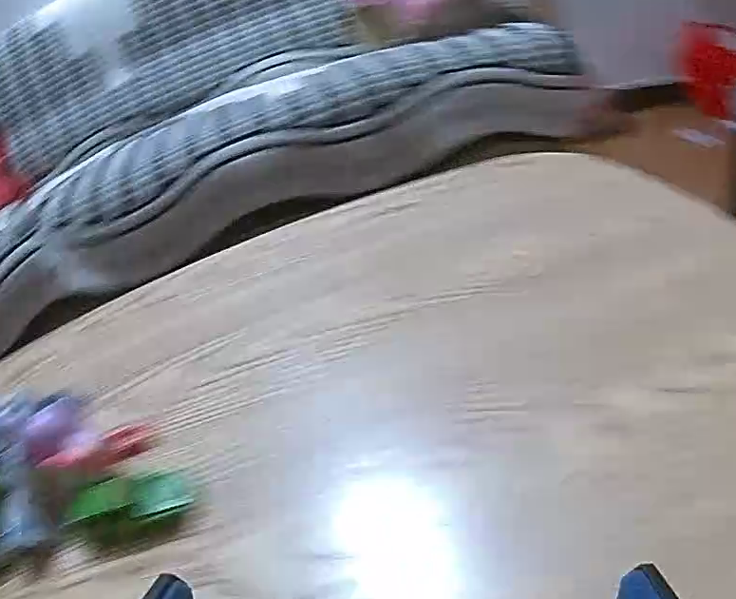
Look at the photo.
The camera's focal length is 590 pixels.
[INFO] lens-to-pixel 732,500 distance: 8 inches.
[INFO] distance from camera to pixel 672,324: 13 inches.
[INFO] pixel 220,585 depth (from camera): 10 inches.
[INFO] farther item, pixel 418,273 vs pixel 306,580: Pixel 418,273.
[INFO] pixel 664,7 range from camera: 68 inches.
[INFO] pixel 176,61 camera range: 52 inches.
